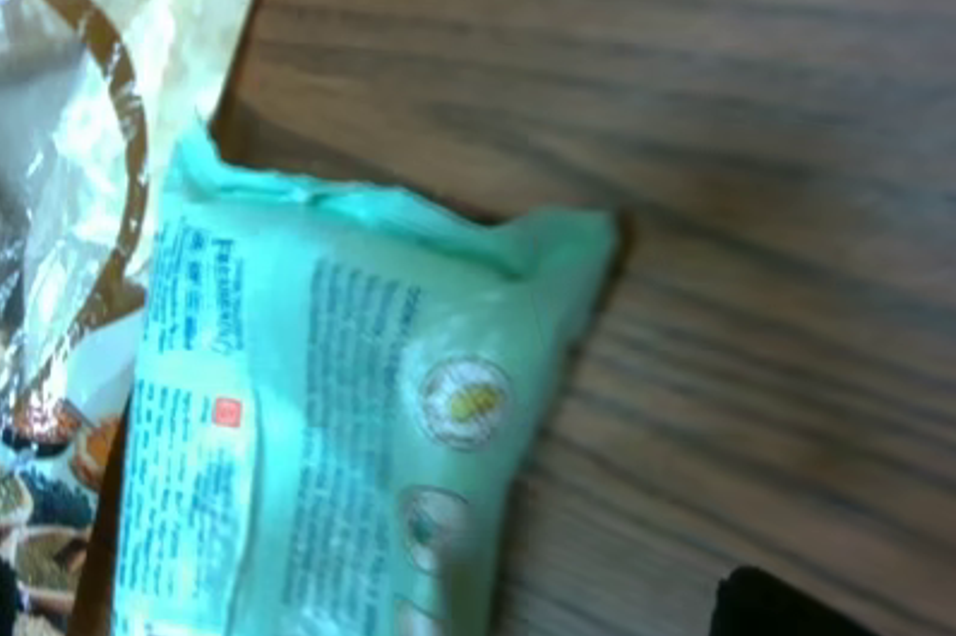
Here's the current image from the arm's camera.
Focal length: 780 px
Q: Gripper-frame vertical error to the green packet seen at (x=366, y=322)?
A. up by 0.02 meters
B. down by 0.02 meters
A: A
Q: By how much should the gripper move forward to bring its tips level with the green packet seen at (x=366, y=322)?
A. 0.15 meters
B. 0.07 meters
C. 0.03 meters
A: C
